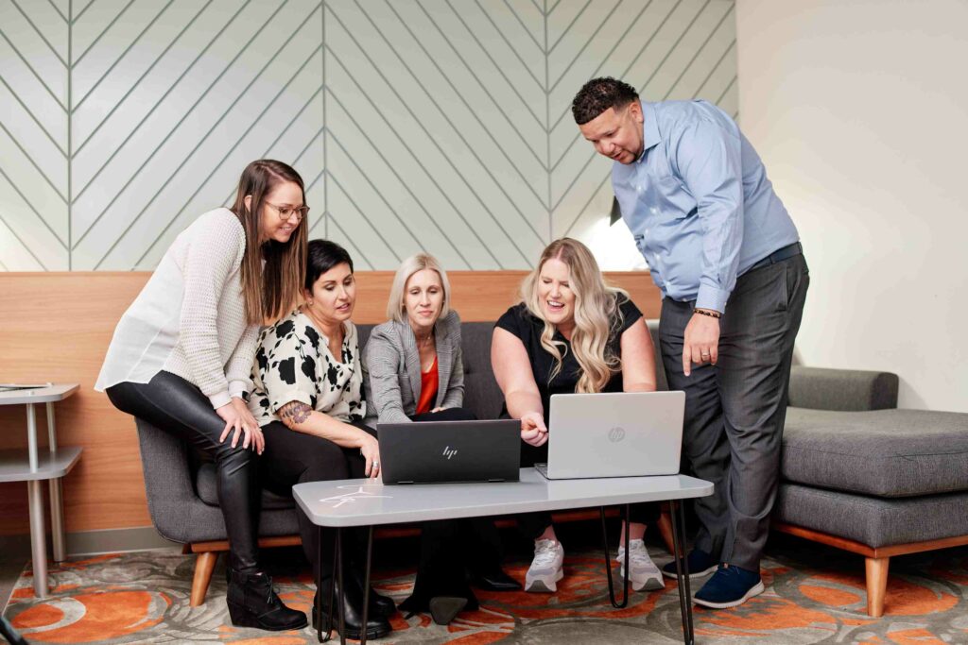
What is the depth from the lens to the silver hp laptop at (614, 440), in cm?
183.3
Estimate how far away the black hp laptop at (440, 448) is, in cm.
178.1
